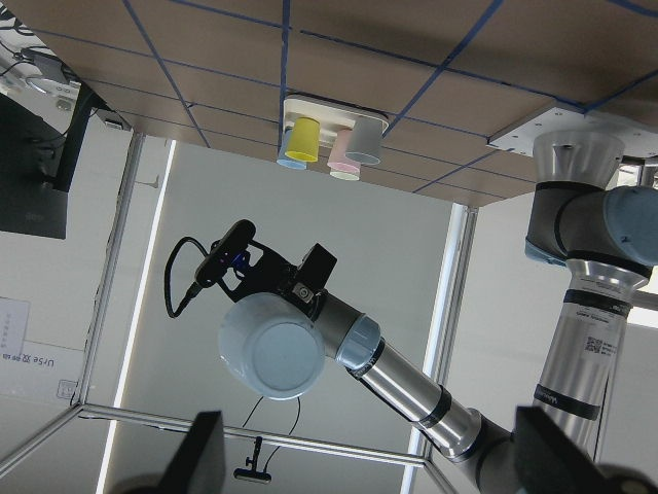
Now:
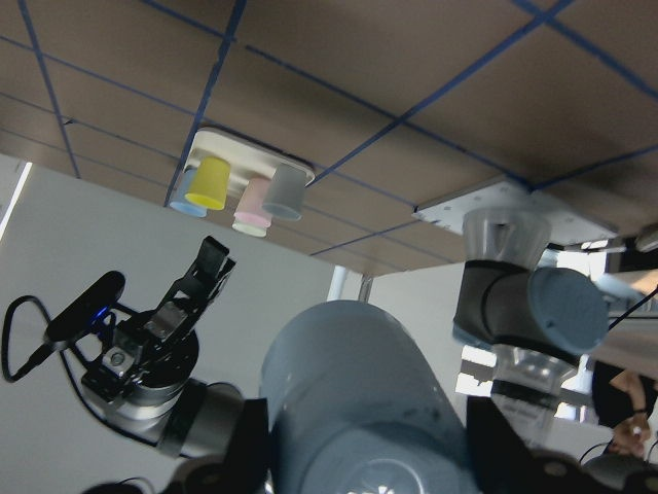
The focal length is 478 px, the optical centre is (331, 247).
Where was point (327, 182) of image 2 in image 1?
[402, 127]
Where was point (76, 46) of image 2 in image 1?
[183, 50]
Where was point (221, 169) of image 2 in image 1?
[311, 127]
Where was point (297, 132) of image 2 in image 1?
[363, 88]
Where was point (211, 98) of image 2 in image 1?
[287, 72]
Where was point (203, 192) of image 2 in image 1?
[298, 149]
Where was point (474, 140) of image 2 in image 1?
[514, 74]
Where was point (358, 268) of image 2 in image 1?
[461, 200]
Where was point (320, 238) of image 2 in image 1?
[416, 176]
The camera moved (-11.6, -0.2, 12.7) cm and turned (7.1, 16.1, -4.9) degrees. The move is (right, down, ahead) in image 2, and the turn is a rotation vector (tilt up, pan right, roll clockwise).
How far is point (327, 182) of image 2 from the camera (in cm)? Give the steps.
Match in image 1: (402, 127)
Lens distortion: small
Without the rotation = (402, 127) rotated by (-7.1, -16.1, 4.9) degrees = (274, 190)
Shift in x = 274 - 327 = -53 px
Pixels from centre = 274 - 331 = -57 px
Depth = (focal length * move right - pixels from centre * move ahead) / shift = (478 * (-11.6) - (-57) * 12.7) / (-53) = (-5544.8 - (-723.9)) / (-53) = -4820.9 / (-53) = 91.0 cm
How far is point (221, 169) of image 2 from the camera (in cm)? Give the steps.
Match in image 1: (311, 127)
Lens distortion: small
Without the rotation = (311, 127) rotated by (-7.1, -16.1, 4.9) degrees = (182, 177)
Shift in x = 182 - 221 = -39 px
Pixels from centre = 182 - 331 = -149 px
Depth = (focal length * move right - pixels from centre * move ahead) / shift = (478 * (-11.6) - (-149) * 12.7) / (-39) = (-5544.8 - (-1892.3)) / (-39) = -3652.5 / (-39) = 93.7 cm
